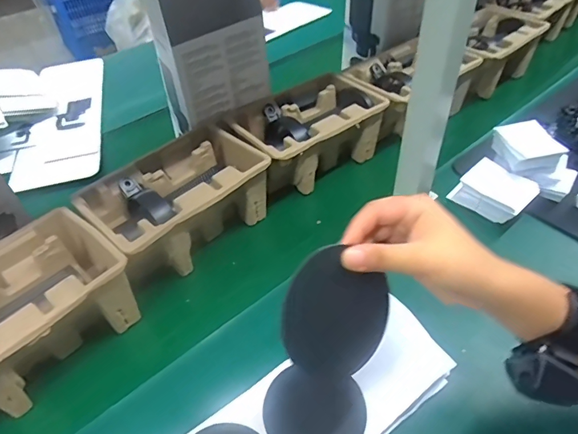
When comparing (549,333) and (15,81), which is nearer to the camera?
(549,333)

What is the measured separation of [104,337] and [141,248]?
131 mm

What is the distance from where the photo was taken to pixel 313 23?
1238 millimetres

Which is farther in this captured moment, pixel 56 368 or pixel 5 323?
pixel 56 368

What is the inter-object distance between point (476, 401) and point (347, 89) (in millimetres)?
486

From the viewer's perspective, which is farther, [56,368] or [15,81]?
[15,81]

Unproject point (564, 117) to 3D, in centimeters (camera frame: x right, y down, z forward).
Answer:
(48.0, -17.3, 74.4)

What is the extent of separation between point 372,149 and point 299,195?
0.484 ft

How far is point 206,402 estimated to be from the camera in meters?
0.481

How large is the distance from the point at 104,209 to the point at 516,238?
58.5 cm

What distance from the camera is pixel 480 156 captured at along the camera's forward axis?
66.9 centimetres

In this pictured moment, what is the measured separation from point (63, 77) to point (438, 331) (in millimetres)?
969

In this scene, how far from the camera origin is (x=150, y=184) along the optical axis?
56.5 centimetres

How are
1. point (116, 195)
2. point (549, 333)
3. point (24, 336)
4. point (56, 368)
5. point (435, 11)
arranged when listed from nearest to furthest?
point (549, 333) < point (24, 336) < point (435, 11) < point (56, 368) < point (116, 195)

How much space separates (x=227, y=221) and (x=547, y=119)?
1.926 ft

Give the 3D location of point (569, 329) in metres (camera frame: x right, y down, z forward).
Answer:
(0.212, 0.085, 0.322)

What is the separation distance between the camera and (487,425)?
0.470 metres

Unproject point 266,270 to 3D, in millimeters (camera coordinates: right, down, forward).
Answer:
(-32, 78, 620)

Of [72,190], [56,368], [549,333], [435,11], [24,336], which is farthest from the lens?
[72,190]

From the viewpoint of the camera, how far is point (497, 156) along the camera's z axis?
0.644 meters

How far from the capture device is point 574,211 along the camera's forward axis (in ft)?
2.012

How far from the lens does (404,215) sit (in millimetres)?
308

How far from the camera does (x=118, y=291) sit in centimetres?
47.2
